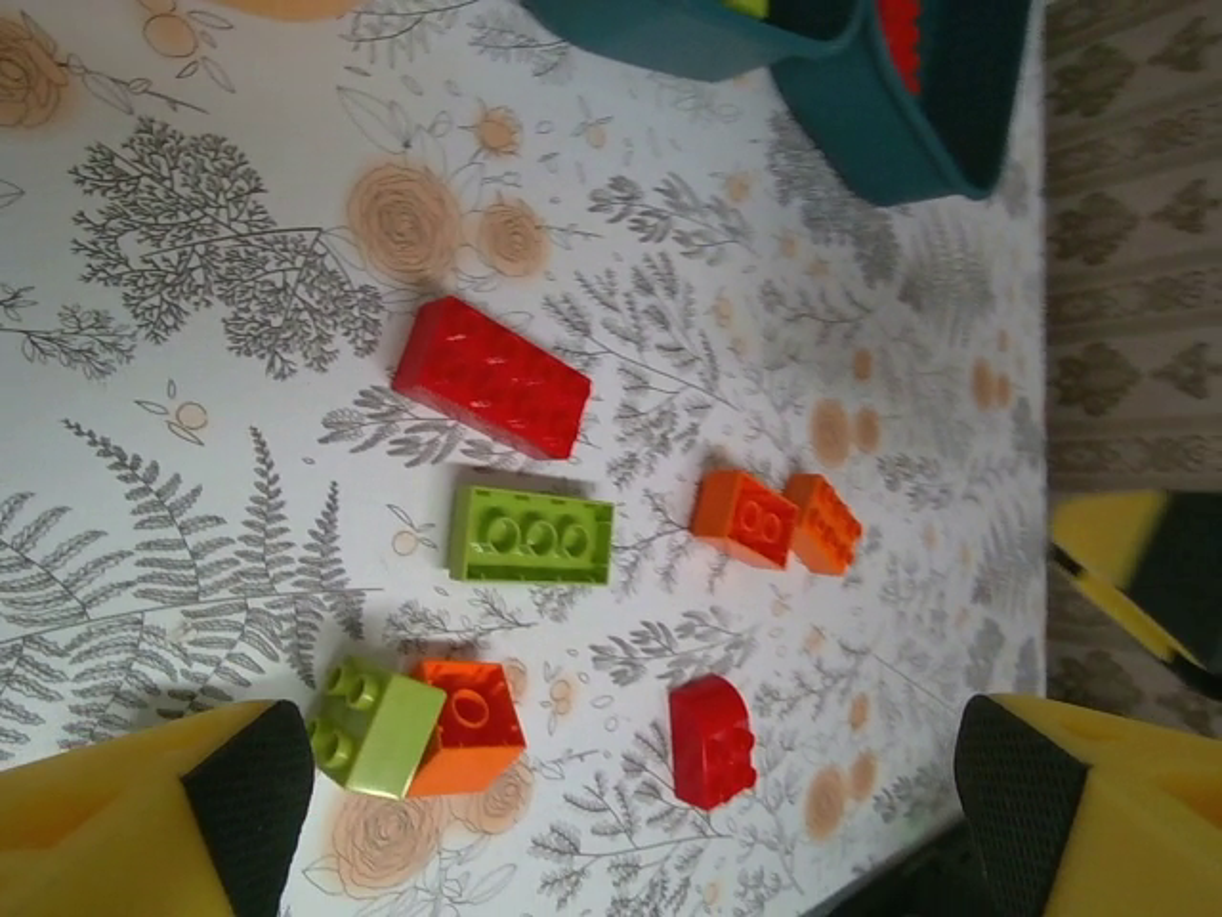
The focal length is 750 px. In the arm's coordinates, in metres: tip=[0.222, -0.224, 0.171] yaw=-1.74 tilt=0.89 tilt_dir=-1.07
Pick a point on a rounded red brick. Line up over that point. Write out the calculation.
Rounded red brick: at (711, 740)
Spot straight below the gripper: (238, 608)
Offset right in the image ≈ 0.182 m
Offset up in the image ≈ -0.073 m
Image right, in the arm's axes = (cos(yaw), sin(yaw)) = (cos(-1.74), sin(-1.74)) = (-0.168, -0.986)
Image up, in the arm's axes = (-sin(yaw), cos(yaw)) = (0.986, -0.168)
Move = offset right × image right + offset up × image up = 0.182 × (-0.168, -0.986) + (-0.073) × (0.986, -0.168) = (-0.103, -0.167) m
Goal = tip + move = (0.222, -0.224) + (-0.103, -0.167) = (0.119, -0.391) m
Length of the move = √((-0.103)² + (-0.167)²) = 0.196 m
Lined up already (within 0.02 m)? 0.196 ≥ 0.02, so no
